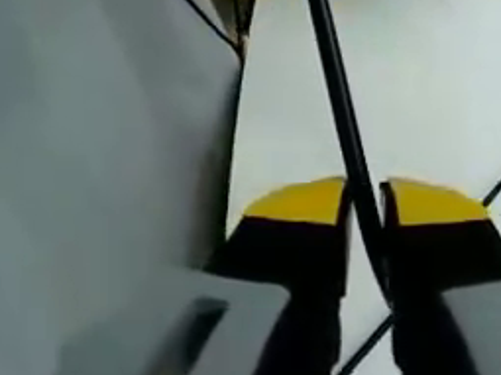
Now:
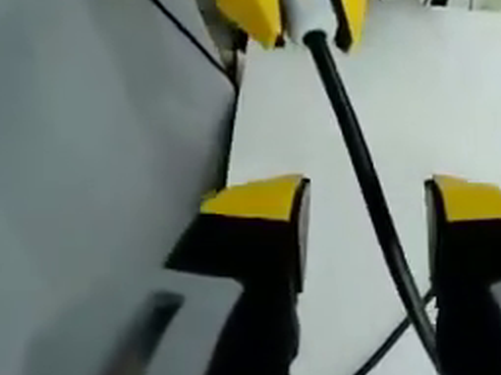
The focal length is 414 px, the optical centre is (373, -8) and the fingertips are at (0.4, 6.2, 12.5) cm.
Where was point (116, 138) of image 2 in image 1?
[118, 108]
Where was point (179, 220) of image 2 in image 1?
[184, 199]
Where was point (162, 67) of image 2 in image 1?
[164, 37]
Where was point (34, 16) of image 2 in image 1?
out of view
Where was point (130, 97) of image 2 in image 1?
[133, 65]
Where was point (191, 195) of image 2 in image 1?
[197, 172]
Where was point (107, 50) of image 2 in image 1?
[108, 16]
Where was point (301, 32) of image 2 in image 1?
out of view
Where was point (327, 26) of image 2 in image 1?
out of view
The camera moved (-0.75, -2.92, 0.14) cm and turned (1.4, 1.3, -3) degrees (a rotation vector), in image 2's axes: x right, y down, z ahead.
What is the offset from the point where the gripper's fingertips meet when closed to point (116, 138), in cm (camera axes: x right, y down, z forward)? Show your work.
In image 1: (118, 108)
Lens distortion: too large to triangulate
Depth by eye ≈ 23.4 cm
Right of the camera ≈ -17.9 cm
Down from the camera ≈ 10.2 cm
From the fingertips = (right, down, depth) - fingertips = (-17.9, 10.2, 23.4) - (0.4, 6.2, 12.5) = (-18.3, 4.0, 10.9) cm
Would the fingertips close on that exact spot? no
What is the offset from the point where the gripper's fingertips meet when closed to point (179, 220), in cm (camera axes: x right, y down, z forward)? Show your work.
In image 1: (184, 199)
Lens distortion: too large to triangulate
Depth by eye ≈ 27.1 cm
Right of the camera ≈ -15.7 cm
Down from the camera ≈ 18.6 cm
From the fingertips = (right, down, depth) - fingertips = (-15.7, 18.6, 27.1) - (0.4, 6.2, 12.5) = (-16.1, 12.4, 14.6) cm
Would the fingertips close on that exact spot? no
